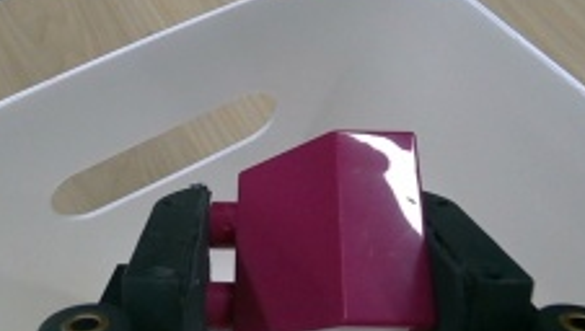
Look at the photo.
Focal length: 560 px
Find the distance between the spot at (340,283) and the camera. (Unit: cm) About 7.9 cm.
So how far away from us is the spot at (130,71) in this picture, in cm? The camera is 15.5 cm from the spot at (130,71).
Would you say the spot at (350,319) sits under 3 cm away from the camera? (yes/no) No.
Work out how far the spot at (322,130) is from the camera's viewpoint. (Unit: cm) Approximately 22.4 cm.
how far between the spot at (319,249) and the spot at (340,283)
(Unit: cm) Estimated: 0.6 cm.
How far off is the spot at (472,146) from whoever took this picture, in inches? Approximately 7.3 in.
